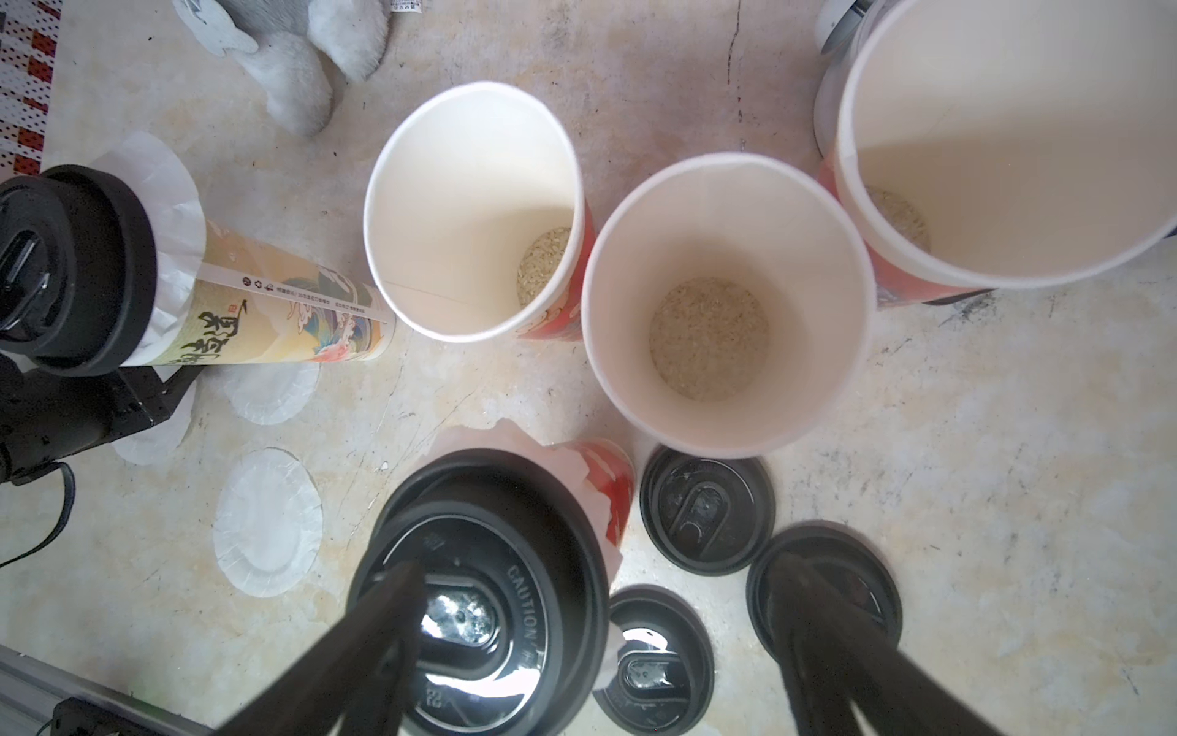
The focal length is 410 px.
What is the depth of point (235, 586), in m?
0.37
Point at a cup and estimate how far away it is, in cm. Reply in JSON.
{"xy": [791, 226], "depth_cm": 13.6}
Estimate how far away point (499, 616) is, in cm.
12.1
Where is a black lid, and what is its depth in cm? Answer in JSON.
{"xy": [708, 502], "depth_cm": 27.1}
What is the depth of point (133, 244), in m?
0.18
